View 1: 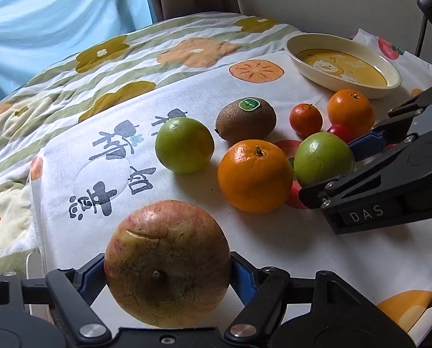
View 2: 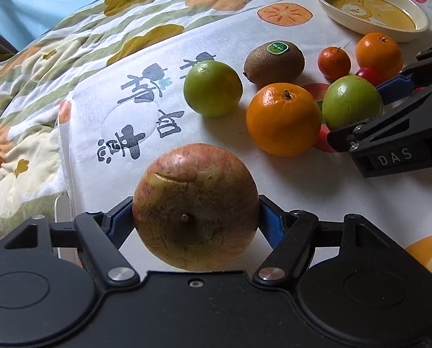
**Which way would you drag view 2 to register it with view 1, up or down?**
down

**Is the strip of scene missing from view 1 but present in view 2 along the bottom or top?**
bottom

